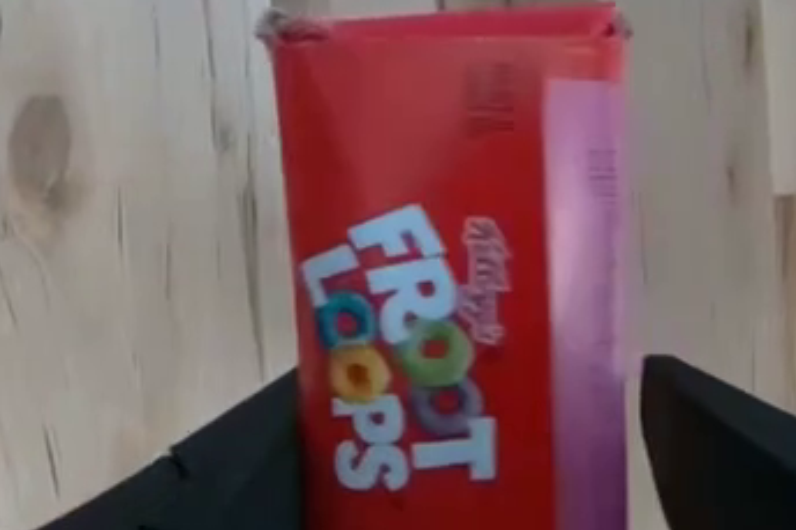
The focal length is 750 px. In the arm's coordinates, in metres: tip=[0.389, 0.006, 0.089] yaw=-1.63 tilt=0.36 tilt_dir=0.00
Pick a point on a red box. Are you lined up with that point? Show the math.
Red box: pixel (450, 109)
Going straight down, the gripper lands at: (500, 385)
Gap right in the picture ≈ -0.008 m
Gap up in the picture ≈ 0.033 m
Picture right, in the arm's axes = (cos(yaw), sin(yaw)) = (cos(-1.63), sin(-1.63)) = (-0.059, -0.998)
Picture up, in the arm's axes = (-sin(yaw), cos(yaw)) = (0.998, -0.059)
Move = gap right × picture right + gap up × picture up = -0.008 × (-0.059, -0.998) + 0.033 × (0.998, -0.059) = (0.033, 0.006) m
New position = tip + move = (0.389, 0.006) + (0.033, 0.006) = (0.422, 0.012) m
Distance to move = √(0.033² + 0.006²) = 0.034 m
Lined up (within 0.02 m)? 0.034 ≥ 0.02, so no
